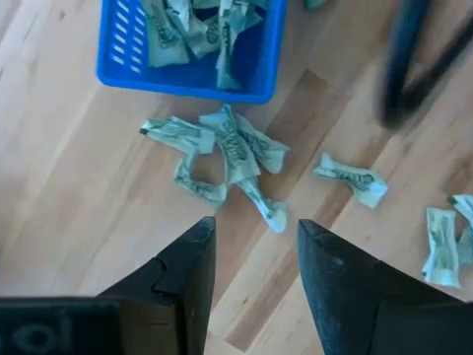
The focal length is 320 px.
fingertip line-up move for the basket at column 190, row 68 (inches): left 2, up 2
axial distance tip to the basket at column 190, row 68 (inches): 7
